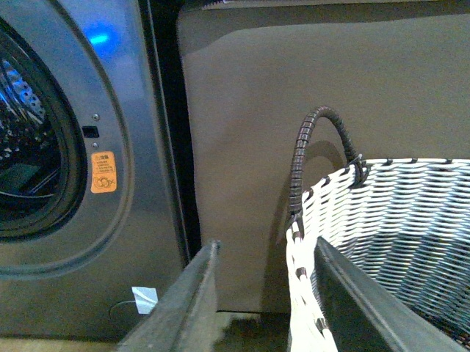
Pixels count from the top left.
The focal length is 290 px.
To grab the basket at column 395, row 215, do I steer left or right?
Right
Teleop check — nudging the hand 0.1 meters forward, would it still be short of the basket at column 395, row 215? True or false?
True
